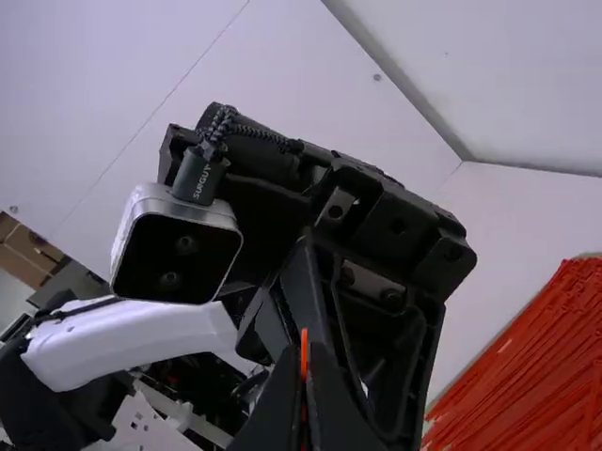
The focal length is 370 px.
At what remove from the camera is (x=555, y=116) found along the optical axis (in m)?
0.59

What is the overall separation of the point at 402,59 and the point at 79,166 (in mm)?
727

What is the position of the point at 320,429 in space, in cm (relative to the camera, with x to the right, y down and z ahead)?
(0.3, 3.1, 5.7)

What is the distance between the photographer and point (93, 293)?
150.6cm

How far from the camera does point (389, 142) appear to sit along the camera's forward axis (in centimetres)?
86.7

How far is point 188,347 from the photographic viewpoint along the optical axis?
0.28 metres

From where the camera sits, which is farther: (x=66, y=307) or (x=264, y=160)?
(x=66, y=307)

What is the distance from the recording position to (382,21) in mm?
752

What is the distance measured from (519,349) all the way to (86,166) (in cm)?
83.6

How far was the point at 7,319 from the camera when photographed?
120.70 inches

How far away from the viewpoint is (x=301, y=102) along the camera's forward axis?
2.643ft

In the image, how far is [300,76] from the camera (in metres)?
0.79

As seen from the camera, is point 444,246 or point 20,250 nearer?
point 444,246

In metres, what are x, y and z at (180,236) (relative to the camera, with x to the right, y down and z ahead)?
(-0.044, 0.002, 0.132)

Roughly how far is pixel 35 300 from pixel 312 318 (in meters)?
1.68

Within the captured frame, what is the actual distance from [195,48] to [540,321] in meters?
0.77

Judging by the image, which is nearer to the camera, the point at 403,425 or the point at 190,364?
the point at 403,425
